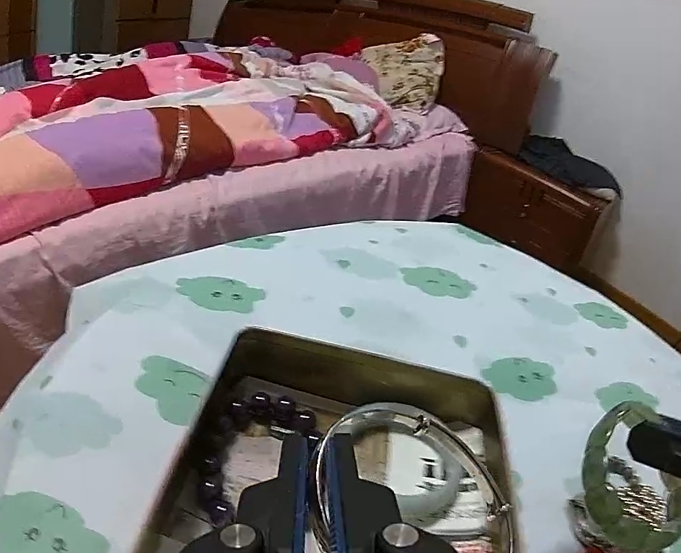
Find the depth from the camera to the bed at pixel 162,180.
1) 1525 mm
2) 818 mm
2

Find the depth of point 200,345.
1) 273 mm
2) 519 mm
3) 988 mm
1

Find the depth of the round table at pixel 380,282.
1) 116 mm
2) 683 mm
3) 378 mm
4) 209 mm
3

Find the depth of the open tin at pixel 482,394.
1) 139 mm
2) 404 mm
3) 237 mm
3

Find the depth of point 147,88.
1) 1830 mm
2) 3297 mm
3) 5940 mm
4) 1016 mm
4

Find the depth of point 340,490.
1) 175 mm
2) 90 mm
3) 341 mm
2

